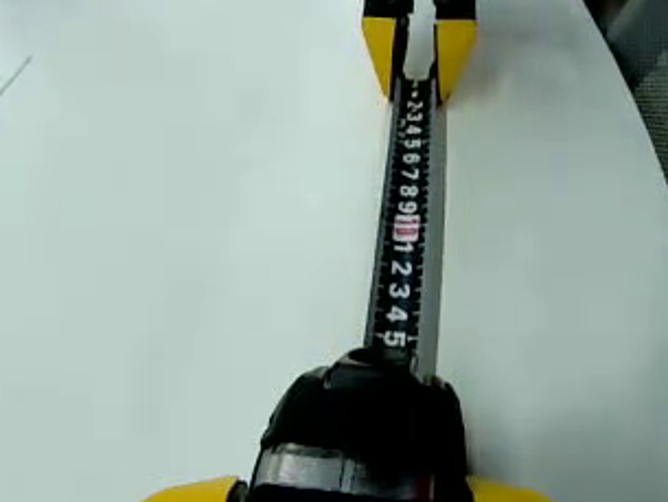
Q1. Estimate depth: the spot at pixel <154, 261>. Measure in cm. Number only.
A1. 22.6

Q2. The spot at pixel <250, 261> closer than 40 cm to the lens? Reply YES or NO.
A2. YES.

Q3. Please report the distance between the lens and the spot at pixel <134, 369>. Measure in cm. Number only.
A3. 19.4

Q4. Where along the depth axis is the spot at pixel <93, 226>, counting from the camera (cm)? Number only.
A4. 25.0

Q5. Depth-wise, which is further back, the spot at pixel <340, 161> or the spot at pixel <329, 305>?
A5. spot at pixel <340, 161>

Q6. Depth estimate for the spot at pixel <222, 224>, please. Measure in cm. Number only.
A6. 23.3

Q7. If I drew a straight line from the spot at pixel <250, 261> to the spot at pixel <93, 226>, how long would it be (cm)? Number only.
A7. 11.1

